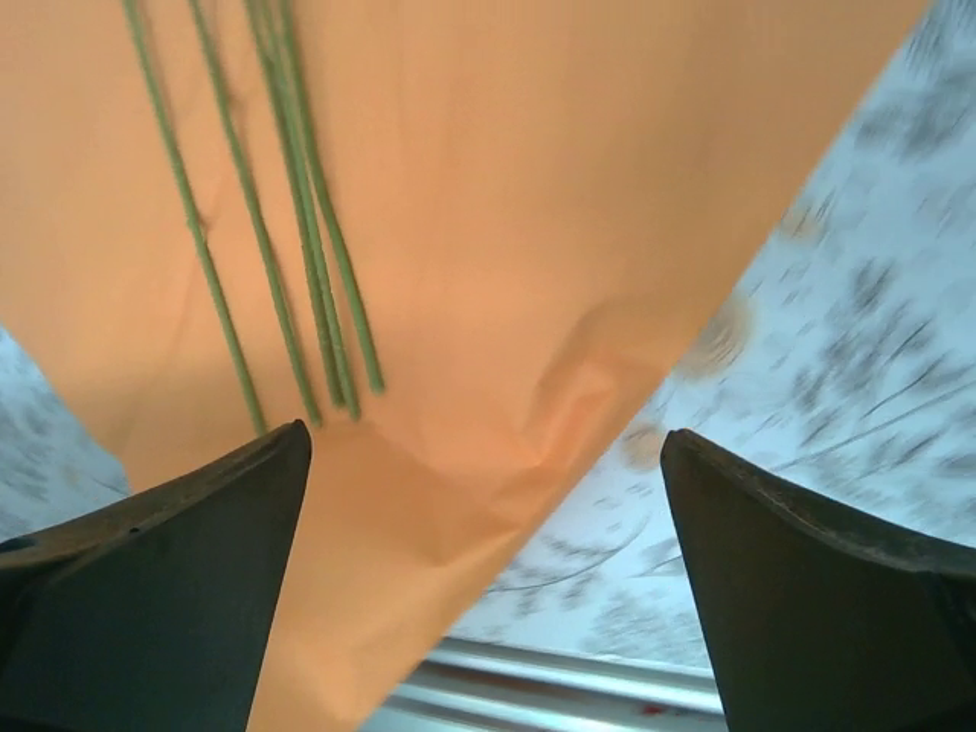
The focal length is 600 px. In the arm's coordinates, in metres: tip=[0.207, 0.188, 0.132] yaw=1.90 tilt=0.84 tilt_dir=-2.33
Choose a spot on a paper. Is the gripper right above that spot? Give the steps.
Paper: pixel (560, 174)
Where the gripper would land: (619, 372)
Error right in the picture ≈ -0.027 m
Error up in the picture ≈ 0.082 m
Picture right, in the arm's axes = (cos(yaw), sin(yaw)) = (cos(1.90), sin(1.90)) = (-0.323, 0.946)
Picture up, in the arm's axes = (-sin(yaw), cos(yaw)) = (-0.946, -0.323)
Move = error right × picture right + error up × picture up = -0.027 × (-0.323, 0.946) + 0.082 × (-0.946, -0.323) = (-0.069, -0.052) m
Target = tip + move = (0.207, 0.188) + (-0.069, -0.052) = (0.138, 0.136) m
Length of the move = √((-0.069)² + (-0.052)²) = 0.086 m
Lined up (within 0.02 m)? 0.086 ≥ 0.02, so no
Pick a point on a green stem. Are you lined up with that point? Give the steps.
Green stem: pixel (363, 331)
Where the gripper would land: (619, 372)
Error right in the picture ≈ -0.132 m
Error up in the picture ≈ 0.011 m
Picture right, in the arm's axes = (cos(yaw), sin(yaw)) = (cos(1.90), sin(1.90)) = (-0.323, 0.946)
Picture up, in the arm's axes = (-sin(yaw), cos(yaw)) = (-0.946, -0.323)
Move = error right × picture right + error up × picture up = -0.132 × (-0.323, 0.946) + 0.011 × (-0.946, -0.323) = (0.032, -0.128) m
Target = tip + move = (0.207, 0.188) + (0.032, -0.128) = (0.239, 0.060) m
Length of the move = √(0.032² + (-0.128)²) = 0.132 m
Lined up (within 0.02 m)? 0.132 ≥ 0.02, so no
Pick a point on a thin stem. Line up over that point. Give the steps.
Thin stem: pixel (177, 166)
Where the gripper would land: (619, 372)
Error right in the picture ≈ -0.265 m
Error up in the picture ≈ 0.104 m
Picture right, in the arm's axes = (cos(yaw), sin(yaw)) = (cos(1.90), sin(1.90)) = (-0.323, 0.946)
Picture up, in the arm's axes = (-sin(yaw), cos(yaw)) = (-0.946, -0.323)
Move = error right × picture right + error up × picture up = -0.265 × (-0.323, 0.946) + 0.104 × (-0.946, -0.323) = (-0.013, -0.284) m
Target = tip + move = (0.207, 0.188) + (-0.013, -0.284) = (0.194, -0.096) m
Length of the move = √((-0.013)² + (-0.284)²) = 0.284 m
Lined up to begin with (within 0.02 m)? 0.284 ≥ 0.02, so no
